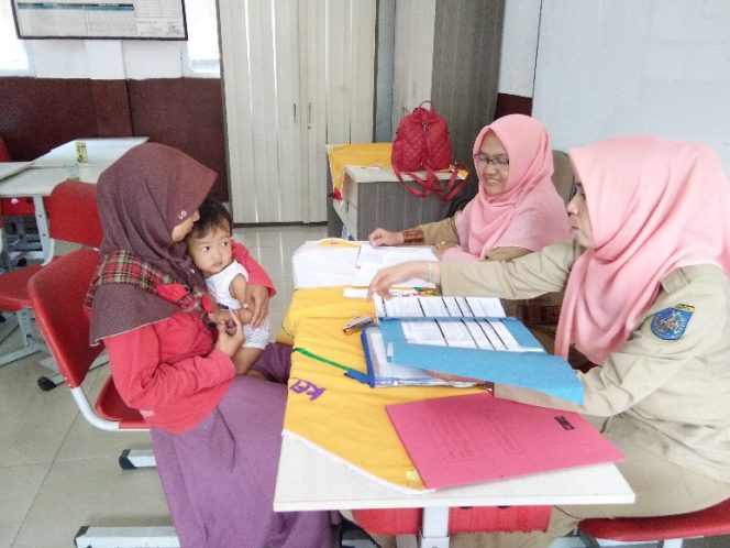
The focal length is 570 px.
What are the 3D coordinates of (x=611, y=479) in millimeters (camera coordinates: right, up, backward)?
(374, -310, -858)

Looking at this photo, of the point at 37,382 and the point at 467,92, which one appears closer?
the point at 37,382

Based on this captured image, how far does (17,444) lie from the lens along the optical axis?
217 cm

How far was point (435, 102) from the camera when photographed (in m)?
3.29

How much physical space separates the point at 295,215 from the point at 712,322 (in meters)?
4.17

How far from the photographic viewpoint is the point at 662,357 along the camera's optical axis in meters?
1.00

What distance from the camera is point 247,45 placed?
4379 mm

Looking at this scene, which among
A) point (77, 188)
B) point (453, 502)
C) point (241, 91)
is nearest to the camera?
point (453, 502)

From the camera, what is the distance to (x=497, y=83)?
323 centimetres

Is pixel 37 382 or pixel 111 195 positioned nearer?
pixel 111 195

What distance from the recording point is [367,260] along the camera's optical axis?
5.89 feet

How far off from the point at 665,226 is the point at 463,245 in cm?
107

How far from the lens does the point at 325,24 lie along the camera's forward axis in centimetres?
438

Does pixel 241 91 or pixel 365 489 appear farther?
pixel 241 91

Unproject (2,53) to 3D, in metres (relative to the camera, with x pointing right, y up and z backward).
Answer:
(-3.04, 1.85, -4.76)

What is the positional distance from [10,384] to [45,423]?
1.37ft

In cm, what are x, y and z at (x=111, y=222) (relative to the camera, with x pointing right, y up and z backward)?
(-56, 11, -126)

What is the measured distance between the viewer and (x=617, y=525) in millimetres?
1126

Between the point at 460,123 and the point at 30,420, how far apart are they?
2.62 m

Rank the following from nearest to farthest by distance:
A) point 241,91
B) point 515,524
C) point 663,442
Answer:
point 515,524 → point 663,442 → point 241,91

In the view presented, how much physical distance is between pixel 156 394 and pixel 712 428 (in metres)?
1.16

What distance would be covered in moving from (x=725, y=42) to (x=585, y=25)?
0.81m

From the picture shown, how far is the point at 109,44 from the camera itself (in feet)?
15.3
